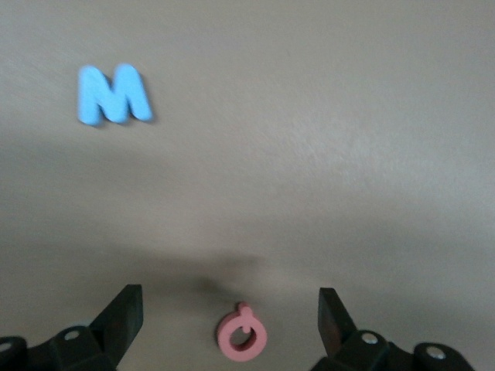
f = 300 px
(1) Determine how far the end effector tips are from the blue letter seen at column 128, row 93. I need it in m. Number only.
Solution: 0.131
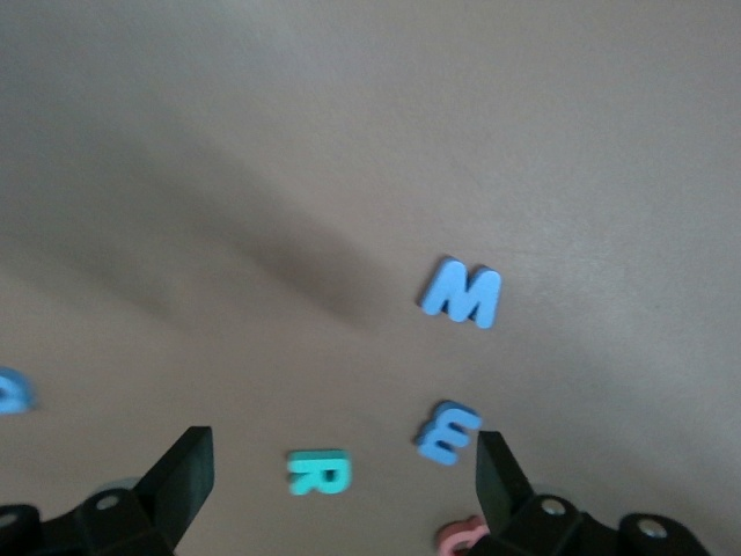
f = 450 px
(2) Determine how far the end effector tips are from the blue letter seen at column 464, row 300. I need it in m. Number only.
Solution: 0.104
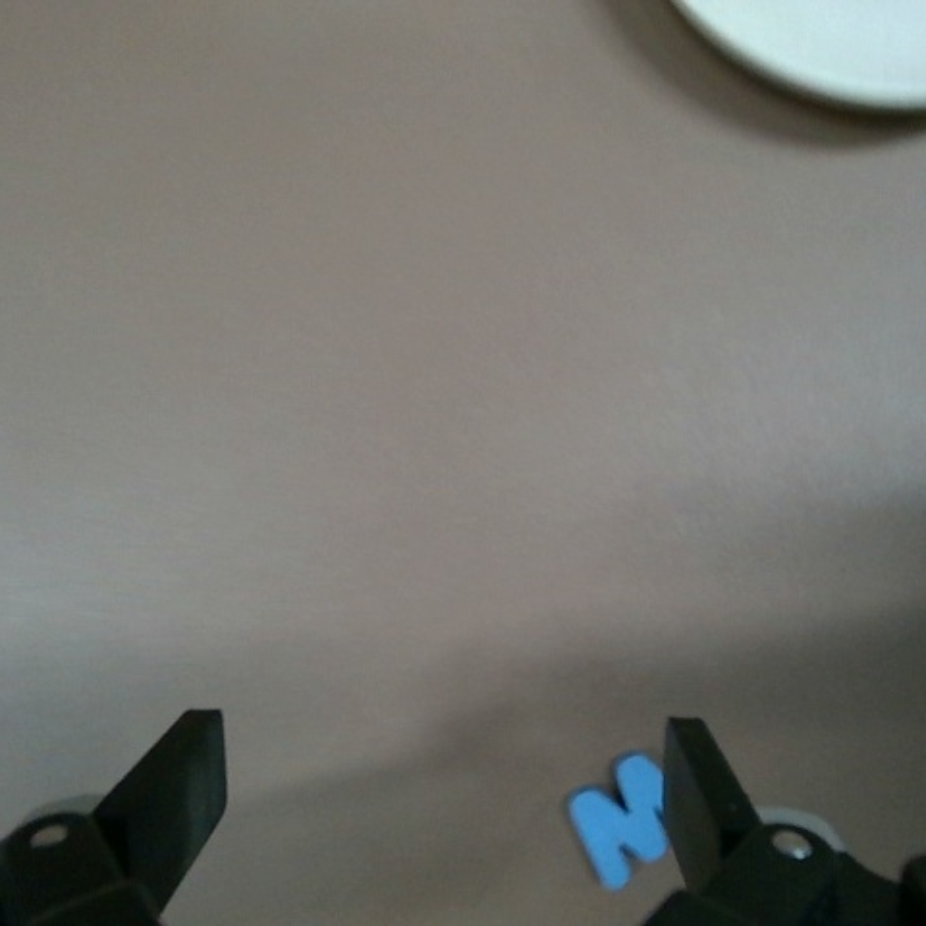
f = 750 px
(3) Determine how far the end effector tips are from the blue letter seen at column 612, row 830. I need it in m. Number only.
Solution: 0.108
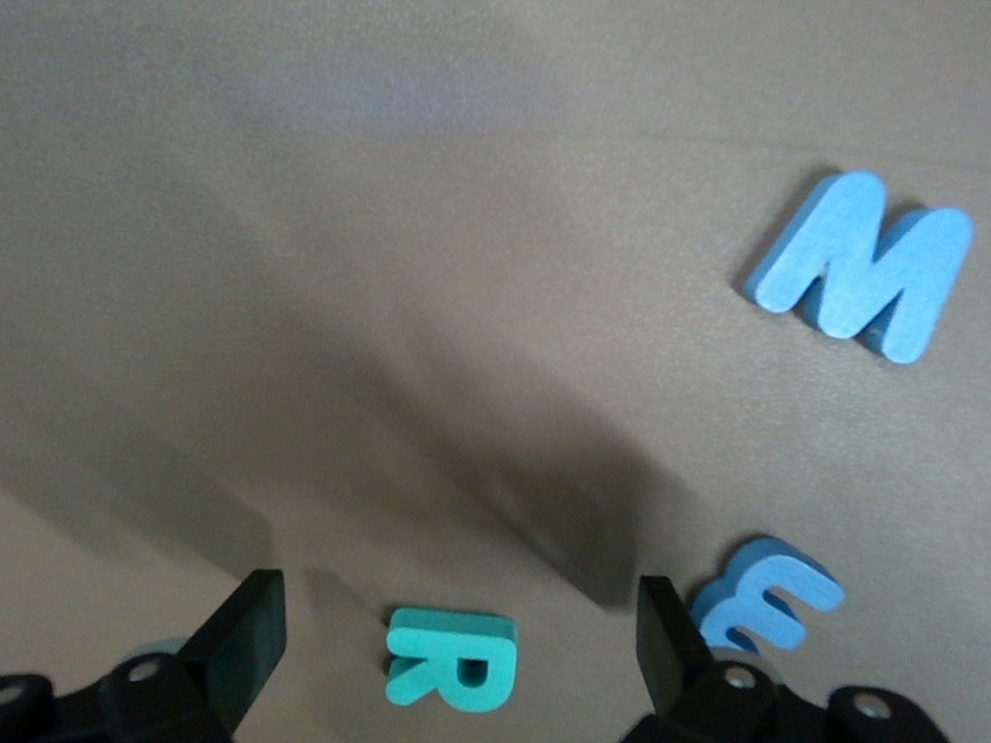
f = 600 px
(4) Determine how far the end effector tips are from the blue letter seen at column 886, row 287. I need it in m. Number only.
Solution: 0.128
